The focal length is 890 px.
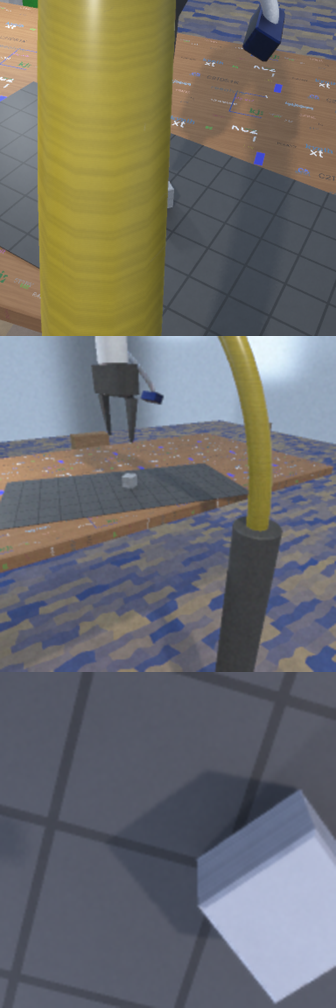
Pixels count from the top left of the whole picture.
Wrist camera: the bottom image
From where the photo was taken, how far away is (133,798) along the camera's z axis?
214 millimetres

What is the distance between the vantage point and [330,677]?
0.20 metres

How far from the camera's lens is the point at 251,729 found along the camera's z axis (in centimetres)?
20.8

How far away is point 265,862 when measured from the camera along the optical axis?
188mm
